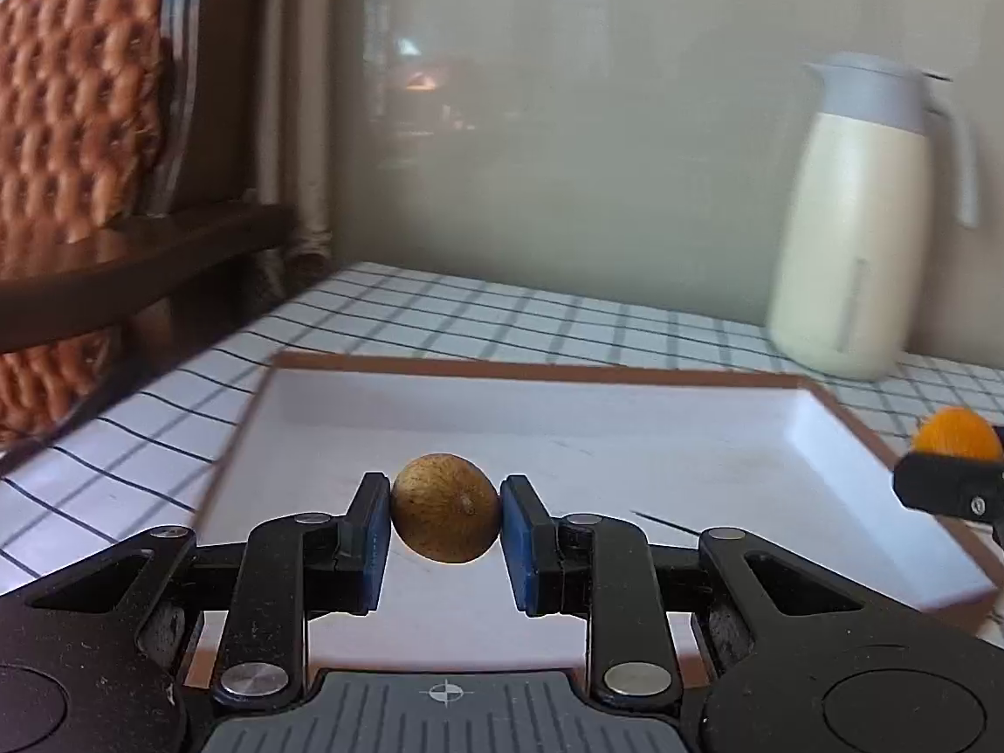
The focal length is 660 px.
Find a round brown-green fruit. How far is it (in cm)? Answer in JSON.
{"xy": [444, 508], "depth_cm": 13.2}
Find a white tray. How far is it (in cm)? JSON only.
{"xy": [764, 457], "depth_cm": 36.7}
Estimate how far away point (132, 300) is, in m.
0.47
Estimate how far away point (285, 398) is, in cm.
36.2
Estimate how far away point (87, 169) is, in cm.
57.1
